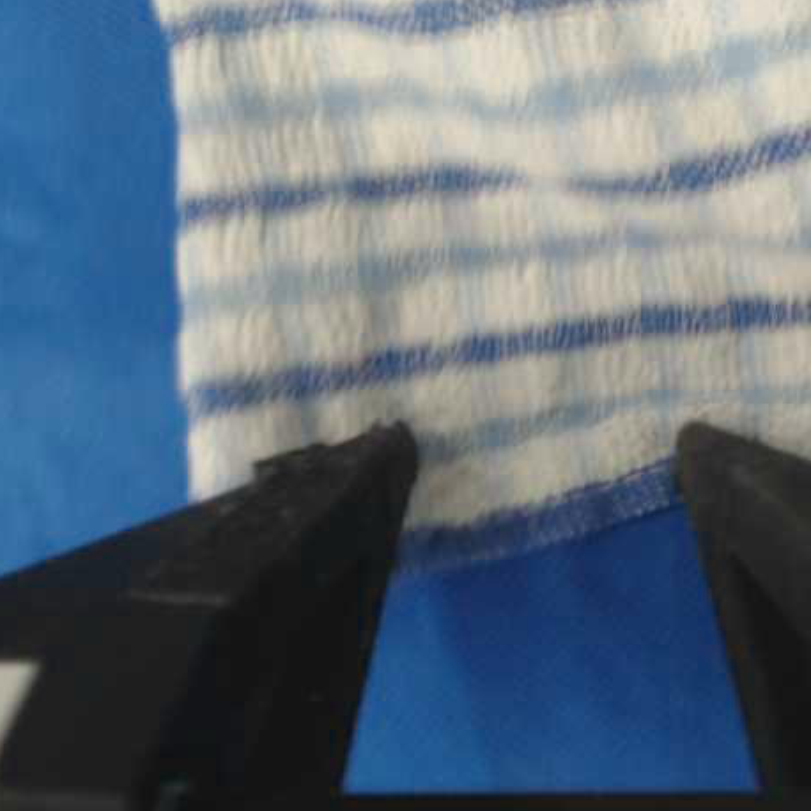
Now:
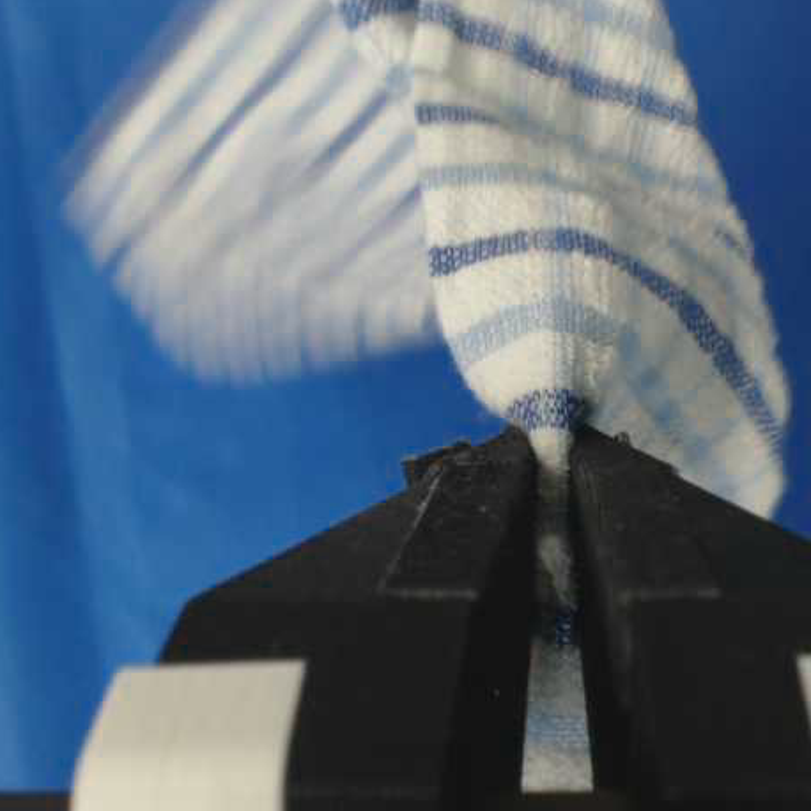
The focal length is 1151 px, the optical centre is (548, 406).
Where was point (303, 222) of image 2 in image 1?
out of view
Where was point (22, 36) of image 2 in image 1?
out of view
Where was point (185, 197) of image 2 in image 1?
out of view
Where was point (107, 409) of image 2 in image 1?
out of view
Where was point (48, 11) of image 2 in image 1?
out of view
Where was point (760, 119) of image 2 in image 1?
out of view
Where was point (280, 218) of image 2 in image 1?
out of view
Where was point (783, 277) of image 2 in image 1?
out of view
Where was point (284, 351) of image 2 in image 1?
out of view
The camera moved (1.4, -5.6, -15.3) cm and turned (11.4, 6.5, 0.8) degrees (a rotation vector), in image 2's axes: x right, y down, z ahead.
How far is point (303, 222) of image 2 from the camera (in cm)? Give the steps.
Same point in image 1: out of view, so can't triangulate
Depth by eye ≈ 34.8 cm
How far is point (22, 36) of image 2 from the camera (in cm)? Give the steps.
Same point in image 1: out of view, so can't triangulate
Depth by eye ≈ 35.4 cm
